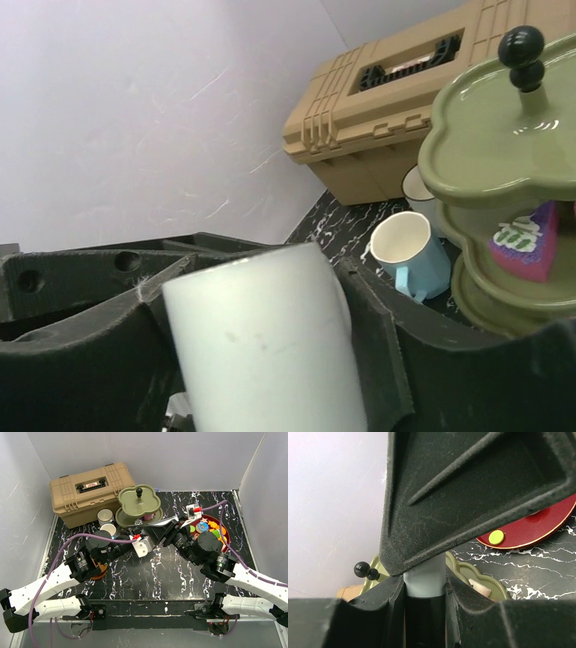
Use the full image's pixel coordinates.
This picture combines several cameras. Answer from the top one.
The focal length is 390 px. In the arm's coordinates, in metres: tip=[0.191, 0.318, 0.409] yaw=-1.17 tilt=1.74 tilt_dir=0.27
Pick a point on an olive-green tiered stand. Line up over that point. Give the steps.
Olive-green tiered stand: at (552, 144)
Going straight down, the gripper lands at: (402, 394)
Offset right in the image ≈ 0.153 m
Offset up in the image ≈ 0.148 m
Image right, in the arm's axes = (cos(yaw), sin(yaw)) = (cos(-1.17), sin(-1.17)) = (0.390, -0.921)
Image up, in the arm's axes = (-sin(yaw), cos(yaw)) = (0.921, 0.390)
Move = offset right × image right + offset up × image up = 0.153 × (0.390, -0.921) + 0.148 × (0.921, 0.390) = (0.196, -0.083) m
Goal = tip + move = (0.191, 0.318) + (0.196, -0.083) = (0.387, 0.235) m
Distance to move = √(0.196² + (-0.083)²) = 0.213 m
Lined up before moving (within 0.02 m)? 0.213 ≥ 0.02, so no
